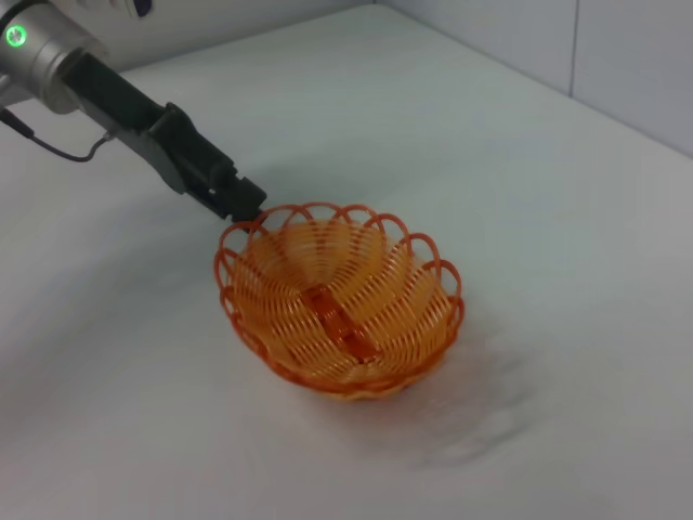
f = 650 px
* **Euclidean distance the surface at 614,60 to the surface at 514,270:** 23 centimeters
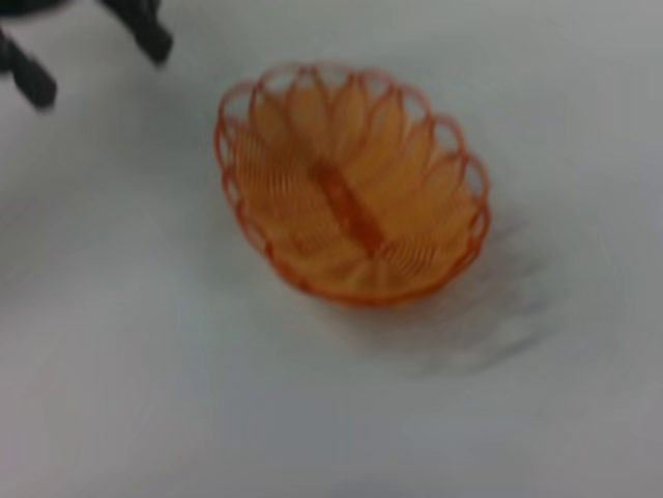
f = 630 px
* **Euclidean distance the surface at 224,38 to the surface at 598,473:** 37 centimeters
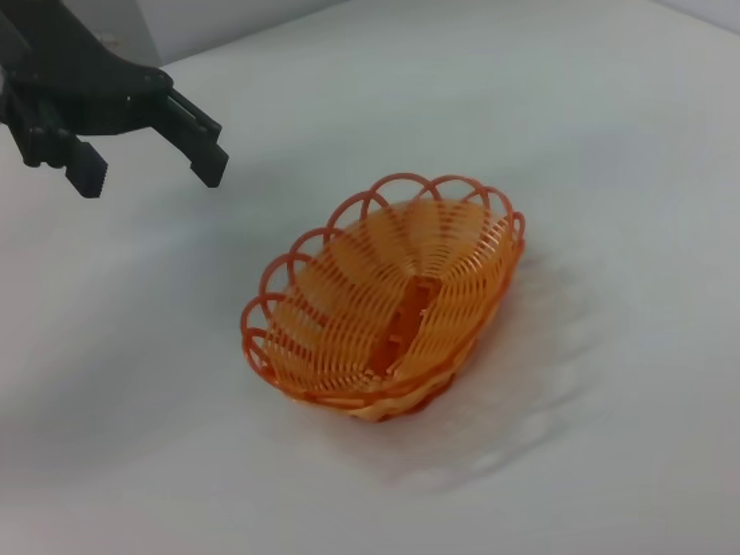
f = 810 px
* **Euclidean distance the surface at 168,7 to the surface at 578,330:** 60 centimeters
